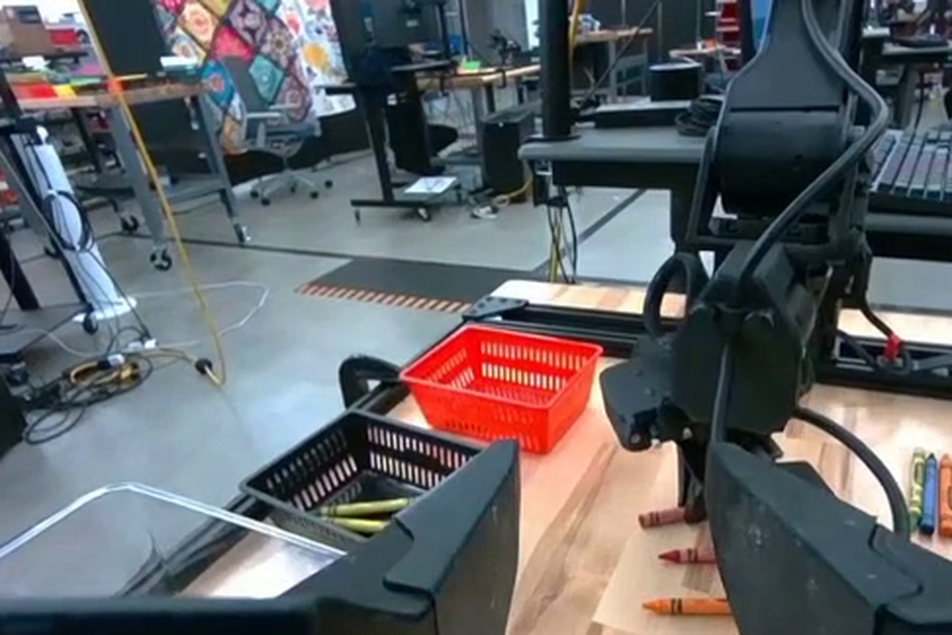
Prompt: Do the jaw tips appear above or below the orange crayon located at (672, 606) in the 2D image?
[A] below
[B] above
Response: B

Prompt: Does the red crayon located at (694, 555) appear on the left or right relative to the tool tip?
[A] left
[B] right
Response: B

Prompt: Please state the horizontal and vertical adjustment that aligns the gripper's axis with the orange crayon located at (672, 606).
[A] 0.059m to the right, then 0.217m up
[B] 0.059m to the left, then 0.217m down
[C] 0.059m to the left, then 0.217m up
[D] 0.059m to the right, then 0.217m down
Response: D

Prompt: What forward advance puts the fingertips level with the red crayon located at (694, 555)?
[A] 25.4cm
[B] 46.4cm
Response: A

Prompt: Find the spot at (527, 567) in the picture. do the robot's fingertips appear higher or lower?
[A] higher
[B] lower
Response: A

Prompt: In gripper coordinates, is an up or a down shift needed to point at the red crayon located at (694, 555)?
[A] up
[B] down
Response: B

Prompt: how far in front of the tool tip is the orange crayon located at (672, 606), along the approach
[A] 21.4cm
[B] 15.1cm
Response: A

